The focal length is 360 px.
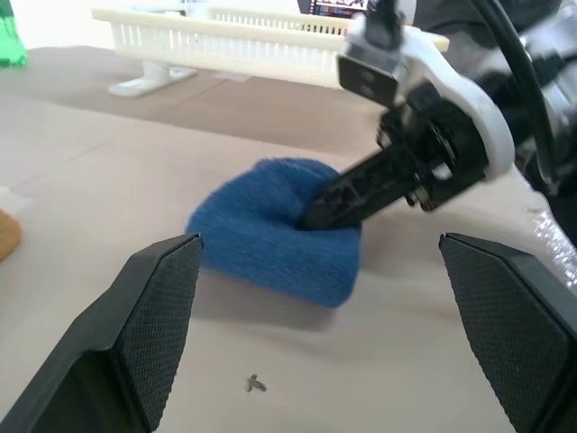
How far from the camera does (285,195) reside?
7.56 inches

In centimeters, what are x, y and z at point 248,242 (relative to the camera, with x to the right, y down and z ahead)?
(-1.9, 1.0, 16.4)

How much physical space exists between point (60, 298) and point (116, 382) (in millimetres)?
137

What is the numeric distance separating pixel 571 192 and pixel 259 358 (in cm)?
18.6

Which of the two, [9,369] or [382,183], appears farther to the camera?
[382,183]

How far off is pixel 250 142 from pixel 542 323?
317 mm

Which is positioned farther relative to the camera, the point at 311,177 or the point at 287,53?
the point at 287,53

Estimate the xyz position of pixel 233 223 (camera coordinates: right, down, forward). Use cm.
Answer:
(-2.7, 0.1, 16.8)

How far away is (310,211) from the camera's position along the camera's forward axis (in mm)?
197

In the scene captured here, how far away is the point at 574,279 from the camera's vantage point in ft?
0.675

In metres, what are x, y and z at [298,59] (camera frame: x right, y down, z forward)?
(0.009, -0.154, 0.336)

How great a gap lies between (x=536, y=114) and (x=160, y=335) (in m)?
0.171

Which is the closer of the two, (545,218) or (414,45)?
(414,45)

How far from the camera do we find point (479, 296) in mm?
83

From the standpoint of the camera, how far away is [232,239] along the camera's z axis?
0.164 meters

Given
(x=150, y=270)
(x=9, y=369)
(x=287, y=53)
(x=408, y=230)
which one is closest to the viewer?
(x=150, y=270)

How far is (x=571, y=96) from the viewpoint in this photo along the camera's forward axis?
0.169 metres

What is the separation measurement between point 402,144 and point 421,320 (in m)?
0.089

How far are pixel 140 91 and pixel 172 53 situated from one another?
0.364ft

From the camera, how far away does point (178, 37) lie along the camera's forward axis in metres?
0.353

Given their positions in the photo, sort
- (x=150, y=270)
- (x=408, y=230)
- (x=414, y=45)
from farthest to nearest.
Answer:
(x=408, y=230), (x=414, y=45), (x=150, y=270)

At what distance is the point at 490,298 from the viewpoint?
0.078 m

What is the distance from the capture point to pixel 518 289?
6.9cm
